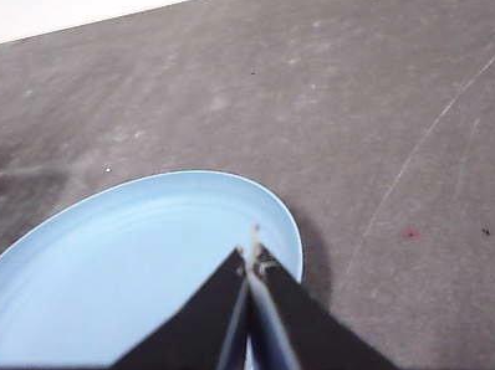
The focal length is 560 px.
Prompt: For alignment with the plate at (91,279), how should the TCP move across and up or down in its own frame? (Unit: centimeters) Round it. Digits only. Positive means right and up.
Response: [-9, -12]

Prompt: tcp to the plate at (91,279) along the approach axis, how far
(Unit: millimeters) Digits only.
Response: 170

